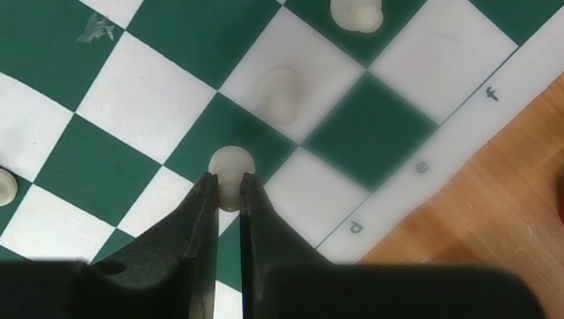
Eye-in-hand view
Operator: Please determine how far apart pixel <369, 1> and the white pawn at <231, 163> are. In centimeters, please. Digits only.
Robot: 6.7
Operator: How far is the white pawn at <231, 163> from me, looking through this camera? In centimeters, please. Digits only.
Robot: 15.2
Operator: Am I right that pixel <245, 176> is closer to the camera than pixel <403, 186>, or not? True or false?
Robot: true
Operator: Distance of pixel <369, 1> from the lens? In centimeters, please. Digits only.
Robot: 13.4
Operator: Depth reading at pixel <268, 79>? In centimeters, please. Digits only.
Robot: 15.2
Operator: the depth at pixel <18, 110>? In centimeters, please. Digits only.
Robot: 15.4
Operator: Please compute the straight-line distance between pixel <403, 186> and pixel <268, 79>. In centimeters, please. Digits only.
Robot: 7.2
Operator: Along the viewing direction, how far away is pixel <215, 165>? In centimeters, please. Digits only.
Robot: 15.5
